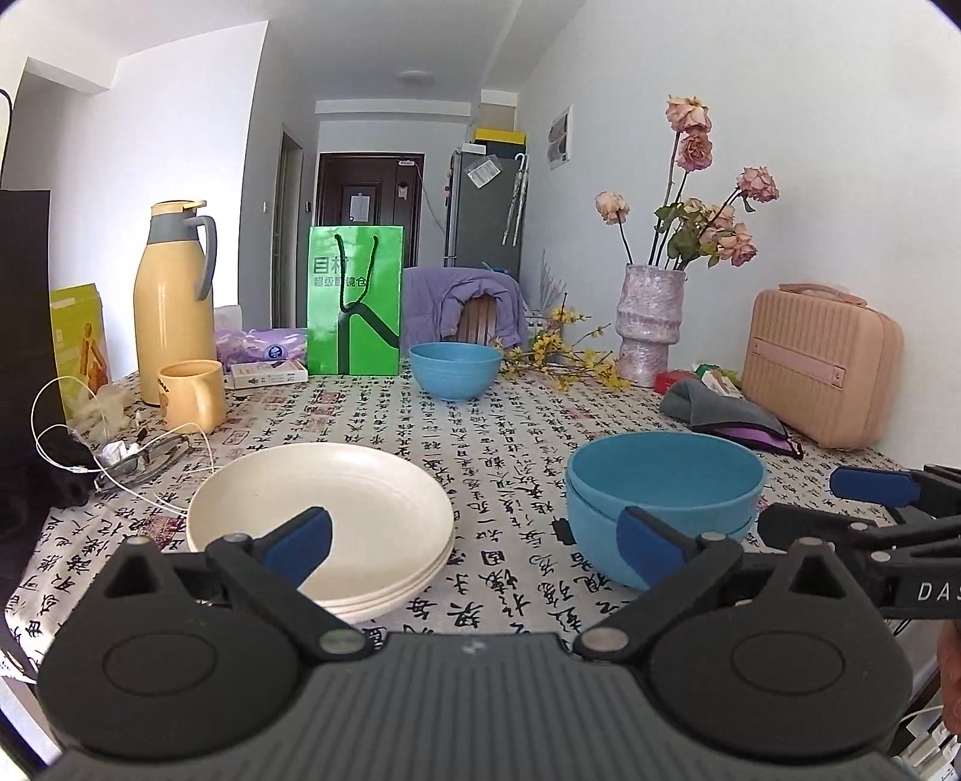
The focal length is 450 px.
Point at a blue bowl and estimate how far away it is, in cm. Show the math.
Position in the image: (448, 370)
Edge pixels: (412, 371), (498, 371)
Apparent size = 498 - 412 = 86 px
Actual size ≈ 12.6 cm
Distance from the camera = focal length * actual size / apparent size = 450 * 12.6 / 86 = 65.9 cm
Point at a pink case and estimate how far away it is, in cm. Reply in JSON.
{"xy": [822, 364], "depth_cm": 54.8}
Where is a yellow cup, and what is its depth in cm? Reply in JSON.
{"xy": [191, 386], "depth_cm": 45.6}
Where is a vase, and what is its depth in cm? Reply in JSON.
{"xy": [652, 294], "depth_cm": 78.0}
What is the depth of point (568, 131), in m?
2.135
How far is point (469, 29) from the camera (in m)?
2.329
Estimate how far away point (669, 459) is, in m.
0.342
